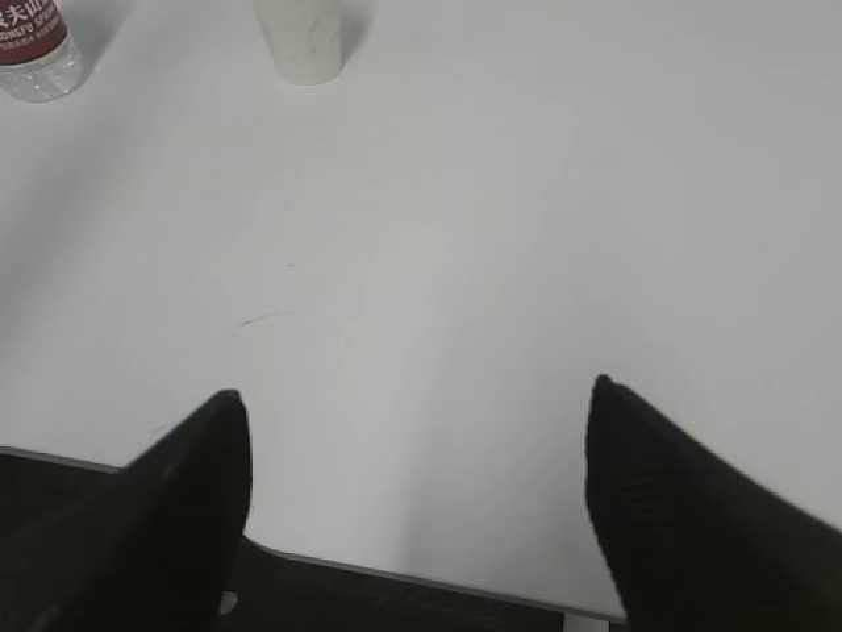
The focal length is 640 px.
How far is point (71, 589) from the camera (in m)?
0.06
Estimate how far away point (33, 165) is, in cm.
45.5
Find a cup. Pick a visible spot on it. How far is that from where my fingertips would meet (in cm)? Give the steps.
Where the fingertips would meet: pixel (417, 427), depth ≈ 12.1 cm
Cup: pixel (303, 40), depth ≈ 47.3 cm
Forward = object depth - fingertip depth = 47.3 - 12.1 = 35.2 cm
Right of the fingertips ≈ -8.7 cm
Down from the fingertips ≈ -20.9 cm
Distance = √(forward² + right² + down²) = √(35.2² + (-8.7)² + (-20.9)²) = 41.9 cm
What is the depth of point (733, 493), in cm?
8.3
